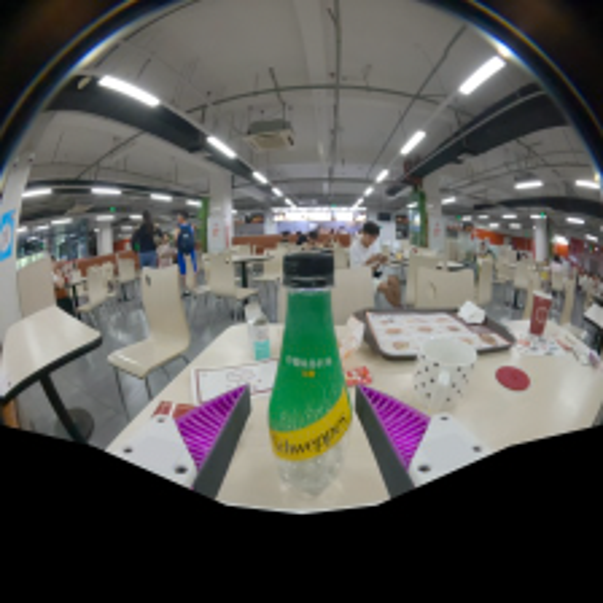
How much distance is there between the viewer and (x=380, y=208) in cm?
710.1

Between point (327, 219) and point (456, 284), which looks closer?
point (456, 284)

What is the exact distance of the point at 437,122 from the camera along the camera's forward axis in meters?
2.784

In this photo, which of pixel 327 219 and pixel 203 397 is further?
pixel 327 219

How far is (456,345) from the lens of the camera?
0.300m

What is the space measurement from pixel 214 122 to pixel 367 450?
5.349 meters

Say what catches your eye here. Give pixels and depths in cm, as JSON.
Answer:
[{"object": "cup", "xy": [445, 375], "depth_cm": 24.3}, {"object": "green bottle", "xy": [310, 378], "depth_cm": 13.6}]

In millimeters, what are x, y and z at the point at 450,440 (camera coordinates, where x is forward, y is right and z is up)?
(66, 59, -56)

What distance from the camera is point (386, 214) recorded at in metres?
7.067

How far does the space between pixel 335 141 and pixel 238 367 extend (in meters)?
5.604

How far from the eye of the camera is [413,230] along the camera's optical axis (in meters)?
6.146

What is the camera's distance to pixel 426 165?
424.3 cm

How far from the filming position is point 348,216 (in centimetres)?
720.5

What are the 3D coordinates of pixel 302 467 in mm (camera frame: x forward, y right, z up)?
(144, 0, -125)

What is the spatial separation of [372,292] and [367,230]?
179.0 cm

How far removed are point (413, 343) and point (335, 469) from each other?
0.382m

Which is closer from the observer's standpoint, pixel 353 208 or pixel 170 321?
pixel 170 321

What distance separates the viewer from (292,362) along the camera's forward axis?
14.1cm
